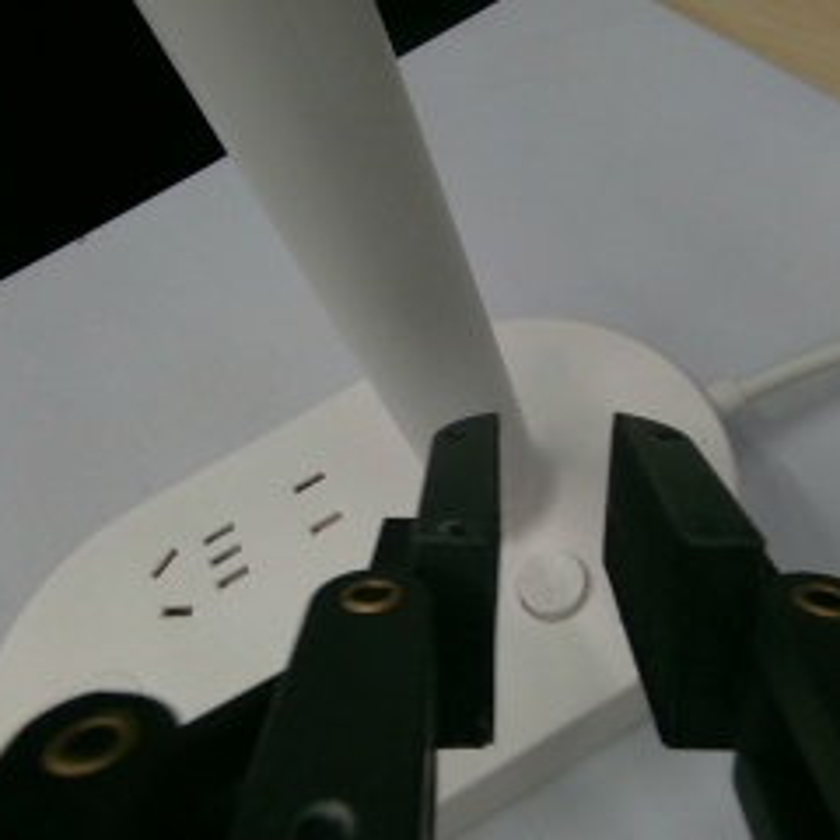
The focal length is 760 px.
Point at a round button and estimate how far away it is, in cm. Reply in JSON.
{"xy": [551, 582], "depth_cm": 15.4}
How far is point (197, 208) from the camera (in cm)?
31.7
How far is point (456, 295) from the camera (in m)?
0.112
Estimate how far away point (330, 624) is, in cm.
6.7
